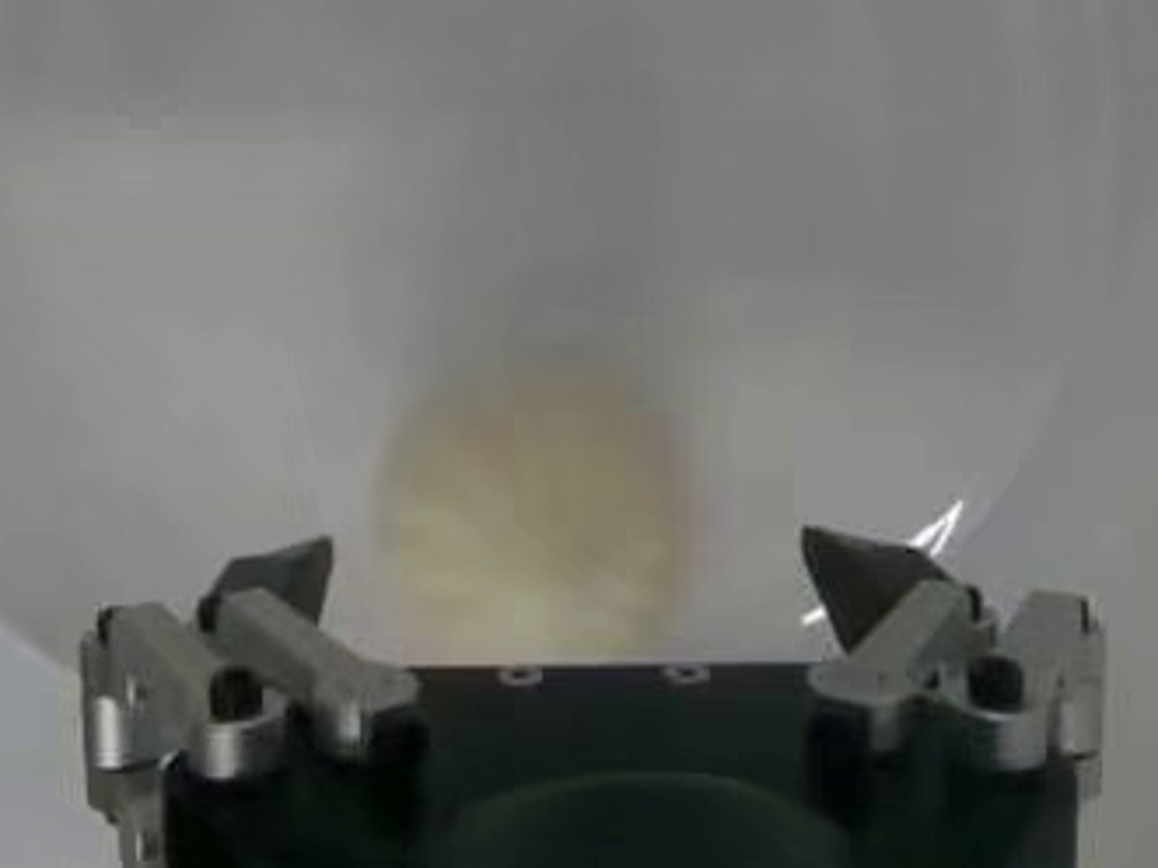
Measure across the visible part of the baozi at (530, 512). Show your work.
True span ~ 8.1 cm
Opposite edges: (379, 512), (683, 512)
Span in the image = 683 - 379 = 304 px
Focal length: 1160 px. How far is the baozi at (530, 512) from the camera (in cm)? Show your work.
Depth = focal length * true span / span in the image = 1160 * 8.1 / 304 = 30.9 cm
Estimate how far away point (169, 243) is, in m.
0.274
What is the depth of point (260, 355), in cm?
28.5
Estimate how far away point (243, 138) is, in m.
0.273
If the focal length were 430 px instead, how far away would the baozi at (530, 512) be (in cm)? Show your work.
Depth = focal length * true span / span in the image = 430 * 8.1 / 304 = 11.5 cm
